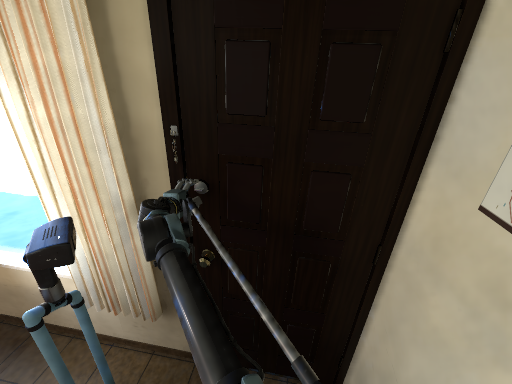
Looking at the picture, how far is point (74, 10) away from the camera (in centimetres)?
70.8

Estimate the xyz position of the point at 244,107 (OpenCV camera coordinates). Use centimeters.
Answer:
(-4.0, -29.5, 82.4)

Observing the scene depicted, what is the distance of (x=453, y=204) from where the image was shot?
2.114 feet

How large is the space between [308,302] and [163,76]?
1.17 m

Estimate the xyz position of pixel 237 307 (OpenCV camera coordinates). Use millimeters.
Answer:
(-100, 626, 1276)

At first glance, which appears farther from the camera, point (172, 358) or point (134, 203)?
point (172, 358)

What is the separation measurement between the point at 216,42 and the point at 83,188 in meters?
0.80

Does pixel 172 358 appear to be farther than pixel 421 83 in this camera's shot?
Yes

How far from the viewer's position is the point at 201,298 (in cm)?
40.7

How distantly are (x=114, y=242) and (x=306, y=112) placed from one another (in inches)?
39.09

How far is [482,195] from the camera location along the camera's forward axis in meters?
0.55

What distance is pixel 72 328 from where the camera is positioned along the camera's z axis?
5.379 ft

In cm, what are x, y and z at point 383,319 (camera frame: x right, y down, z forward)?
(52.9, 52.9, 97.8)

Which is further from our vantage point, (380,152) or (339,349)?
(339,349)

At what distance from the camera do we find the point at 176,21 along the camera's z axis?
0.75m

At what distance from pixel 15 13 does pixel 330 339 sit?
1.84 m

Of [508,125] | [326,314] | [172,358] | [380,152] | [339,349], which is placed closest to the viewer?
[508,125]

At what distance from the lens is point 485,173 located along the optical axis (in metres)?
0.55

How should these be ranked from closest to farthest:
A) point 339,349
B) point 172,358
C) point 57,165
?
point 57,165 → point 339,349 → point 172,358

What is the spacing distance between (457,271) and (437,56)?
599 mm

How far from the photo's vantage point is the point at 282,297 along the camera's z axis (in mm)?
1190

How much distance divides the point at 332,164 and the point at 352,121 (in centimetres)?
16.1

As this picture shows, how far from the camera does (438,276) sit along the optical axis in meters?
0.67
